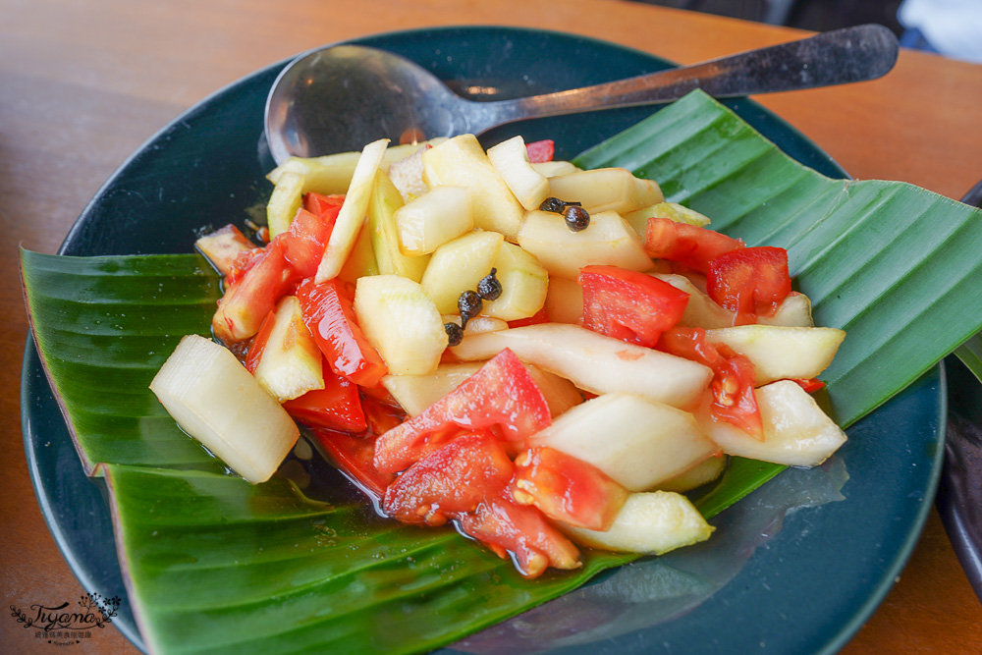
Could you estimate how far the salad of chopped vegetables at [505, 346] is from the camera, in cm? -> 17.7
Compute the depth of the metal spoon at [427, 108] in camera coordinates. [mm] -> 260
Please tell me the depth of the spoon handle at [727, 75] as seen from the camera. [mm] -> 253
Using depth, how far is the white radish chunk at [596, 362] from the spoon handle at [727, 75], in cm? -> 13.2
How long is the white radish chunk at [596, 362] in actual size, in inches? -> 2.1
